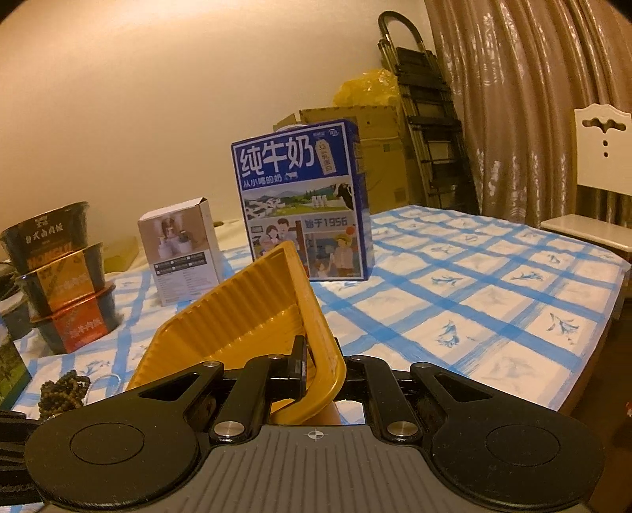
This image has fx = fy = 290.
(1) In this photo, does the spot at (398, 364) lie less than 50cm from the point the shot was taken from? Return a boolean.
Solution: true
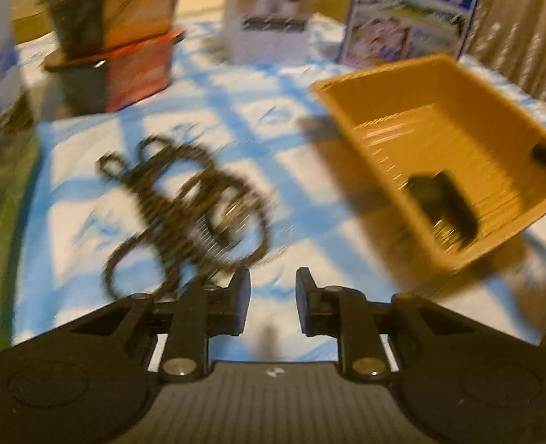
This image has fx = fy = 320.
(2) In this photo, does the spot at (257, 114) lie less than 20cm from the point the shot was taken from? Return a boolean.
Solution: false
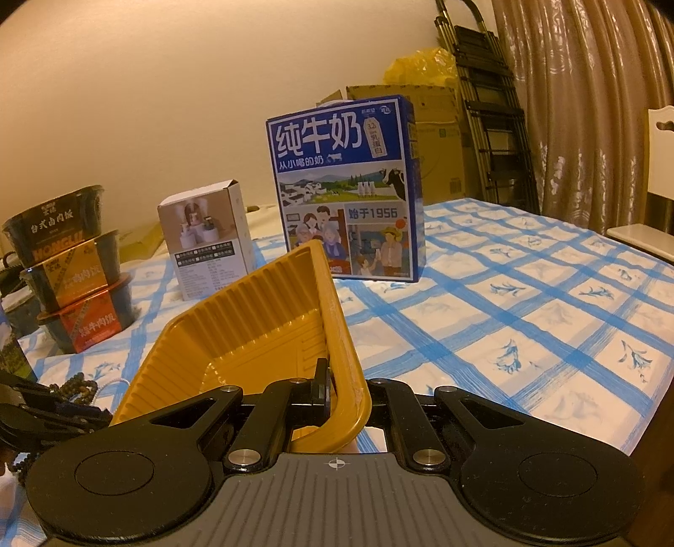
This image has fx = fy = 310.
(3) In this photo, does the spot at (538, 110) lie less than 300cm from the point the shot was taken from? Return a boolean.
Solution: true
